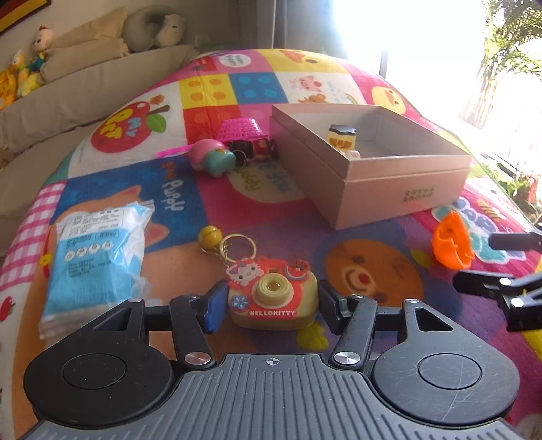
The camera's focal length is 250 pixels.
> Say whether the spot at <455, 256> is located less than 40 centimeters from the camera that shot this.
yes
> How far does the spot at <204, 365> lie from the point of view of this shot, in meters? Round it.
about 0.06 meters
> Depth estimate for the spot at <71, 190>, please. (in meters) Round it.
about 0.27 meters
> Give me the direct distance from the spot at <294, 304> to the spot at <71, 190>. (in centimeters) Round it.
about 34 centimeters
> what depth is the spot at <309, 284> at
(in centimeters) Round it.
about 13 centimeters
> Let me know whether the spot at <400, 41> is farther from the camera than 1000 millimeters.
yes
